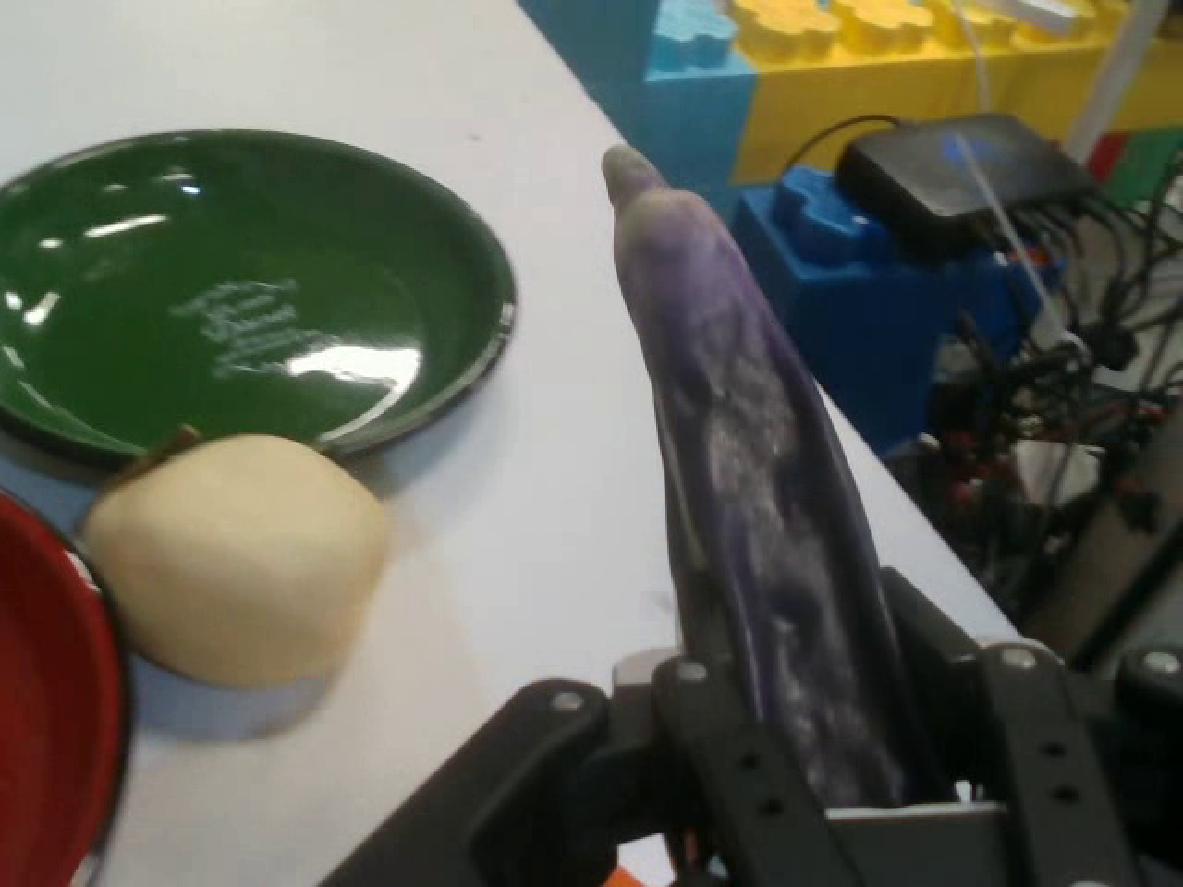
**Question:** Estimate the camera's range to the green plate near (224, 287). Answer in a sentence.
**Answer:** The green plate near (224, 287) is at a depth of 48.8 centimeters.

**Question:** Does the width of the yellow fruit near (239, 555) exceed 14 centimeters?
**Answer:** no

**Question:** In terms of depth, which comes first from the camera: the eggplant near (751, 481) or the yellow fruit near (239, 555)? Answer in a sentence.
**Answer:** Of the eggplant near (751, 481) and the yellow fruit near (239, 555), the camera is closer to the eggplant.

